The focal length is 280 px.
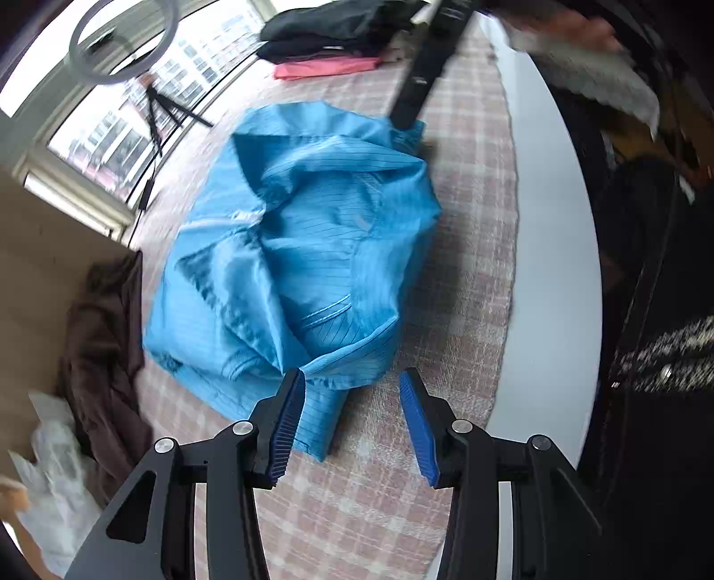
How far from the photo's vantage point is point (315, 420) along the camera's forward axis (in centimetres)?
17.2

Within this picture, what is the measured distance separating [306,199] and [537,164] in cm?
21.3

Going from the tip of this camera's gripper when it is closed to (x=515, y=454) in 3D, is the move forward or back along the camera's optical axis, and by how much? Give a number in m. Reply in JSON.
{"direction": "back", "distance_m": 0.068}

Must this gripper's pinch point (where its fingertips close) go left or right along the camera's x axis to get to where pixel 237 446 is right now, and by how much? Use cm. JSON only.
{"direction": "left", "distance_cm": 3.2}

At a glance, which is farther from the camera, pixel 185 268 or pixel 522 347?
pixel 185 268

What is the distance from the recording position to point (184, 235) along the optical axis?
0.24 m

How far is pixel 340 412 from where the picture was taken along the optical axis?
185mm

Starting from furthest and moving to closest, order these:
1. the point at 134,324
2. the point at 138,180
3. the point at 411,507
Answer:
1. the point at 138,180
2. the point at 134,324
3. the point at 411,507

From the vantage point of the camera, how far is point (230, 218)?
0.22 metres

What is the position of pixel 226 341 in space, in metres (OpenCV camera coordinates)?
(-0.091, 0.029, 0.183)

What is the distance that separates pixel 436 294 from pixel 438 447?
0.14m

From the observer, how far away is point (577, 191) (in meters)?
0.17

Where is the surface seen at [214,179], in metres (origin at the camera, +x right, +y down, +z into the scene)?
(-0.147, -0.130, 0.246)

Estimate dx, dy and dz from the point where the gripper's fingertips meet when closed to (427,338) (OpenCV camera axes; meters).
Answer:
(0.051, -0.009, 0.053)

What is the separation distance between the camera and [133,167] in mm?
448

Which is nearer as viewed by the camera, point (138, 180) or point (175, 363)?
point (175, 363)

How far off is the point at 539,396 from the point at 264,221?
9.72 inches

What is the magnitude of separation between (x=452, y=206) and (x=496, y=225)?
0.129ft

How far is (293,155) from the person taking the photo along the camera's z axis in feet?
0.69

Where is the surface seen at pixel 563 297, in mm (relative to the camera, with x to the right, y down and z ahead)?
(153, -3, 158)

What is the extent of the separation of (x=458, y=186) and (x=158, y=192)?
0.56 metres

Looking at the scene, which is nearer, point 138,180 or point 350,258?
point 350,258

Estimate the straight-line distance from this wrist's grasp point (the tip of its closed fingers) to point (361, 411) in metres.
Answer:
0.07

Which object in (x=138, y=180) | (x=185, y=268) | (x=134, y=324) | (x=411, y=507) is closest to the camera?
(x=411, y=507)

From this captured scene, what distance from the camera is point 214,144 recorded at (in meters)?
0.39

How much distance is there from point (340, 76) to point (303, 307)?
38.0cm

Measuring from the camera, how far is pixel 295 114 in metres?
0.23
